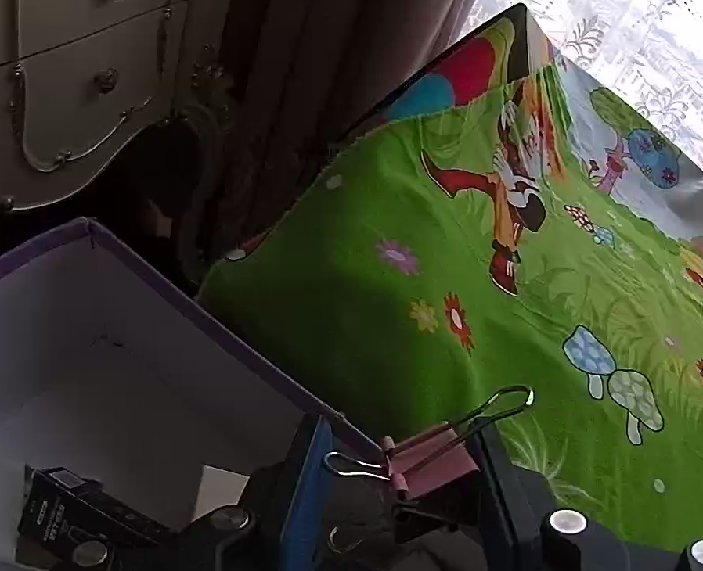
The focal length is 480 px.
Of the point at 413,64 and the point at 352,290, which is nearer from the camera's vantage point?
the point at 352,290

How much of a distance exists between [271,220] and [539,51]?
505 mm

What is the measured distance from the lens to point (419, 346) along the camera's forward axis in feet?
0.77

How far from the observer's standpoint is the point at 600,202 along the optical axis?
1.579 ft

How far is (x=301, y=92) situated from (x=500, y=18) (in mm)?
332

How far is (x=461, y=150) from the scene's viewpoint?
34.7 centimetres

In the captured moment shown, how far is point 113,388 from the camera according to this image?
29.1 cm

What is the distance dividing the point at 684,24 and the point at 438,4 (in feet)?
1.24

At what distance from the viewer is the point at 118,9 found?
0.39m

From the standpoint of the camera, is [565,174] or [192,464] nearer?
[192,464]

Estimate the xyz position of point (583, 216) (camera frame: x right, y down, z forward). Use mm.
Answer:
(228, -70, 435)

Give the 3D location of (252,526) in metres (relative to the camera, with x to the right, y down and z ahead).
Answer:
(-0.018, 0.043, 0.078)

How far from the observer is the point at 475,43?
343 millimetres

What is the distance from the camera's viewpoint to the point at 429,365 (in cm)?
23.2

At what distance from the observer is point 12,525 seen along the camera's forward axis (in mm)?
194

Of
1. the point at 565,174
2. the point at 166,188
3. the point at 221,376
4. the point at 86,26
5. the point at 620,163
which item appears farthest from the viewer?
the point at 166,188

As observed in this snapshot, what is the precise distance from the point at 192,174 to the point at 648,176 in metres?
0.70

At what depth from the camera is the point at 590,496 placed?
22.7cm

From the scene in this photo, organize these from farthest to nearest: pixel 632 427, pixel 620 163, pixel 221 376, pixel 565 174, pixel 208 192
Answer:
pixel 208 192 > pixel 620 163 > pixel 565 174 > pixel 632 427 > pixel 221 376

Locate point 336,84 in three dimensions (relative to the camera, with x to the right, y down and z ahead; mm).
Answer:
(-25, -278, 629)

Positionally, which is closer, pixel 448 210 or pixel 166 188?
pixel 448 210

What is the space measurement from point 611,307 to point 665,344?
66mm

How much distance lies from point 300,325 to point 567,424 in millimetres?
164
